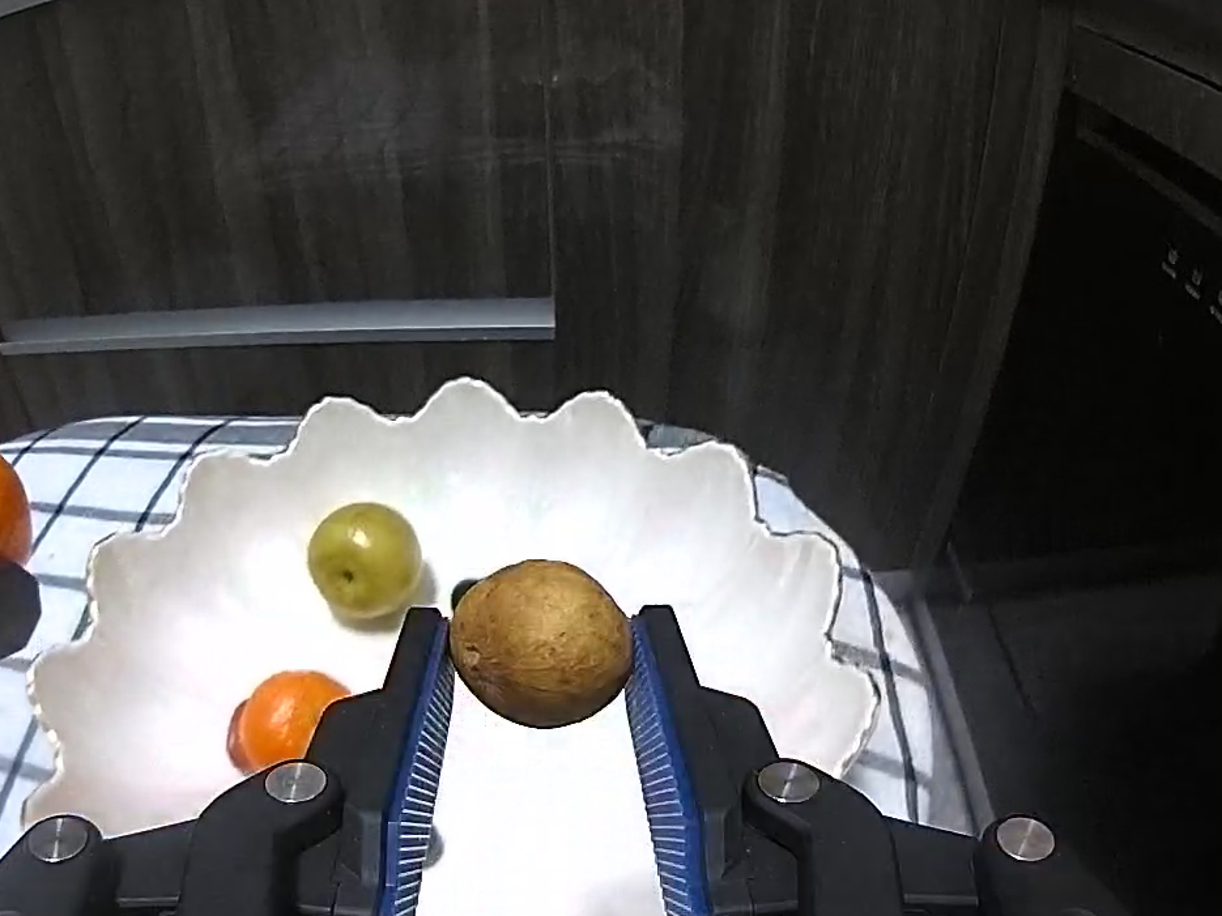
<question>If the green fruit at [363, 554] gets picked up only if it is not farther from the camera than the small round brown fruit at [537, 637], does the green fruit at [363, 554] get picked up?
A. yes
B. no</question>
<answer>B</answer>
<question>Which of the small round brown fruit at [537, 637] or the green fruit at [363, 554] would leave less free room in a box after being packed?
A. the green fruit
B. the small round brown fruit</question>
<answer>A</answer>
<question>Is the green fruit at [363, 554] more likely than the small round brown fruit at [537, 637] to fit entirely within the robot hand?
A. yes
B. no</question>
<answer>B</answer>
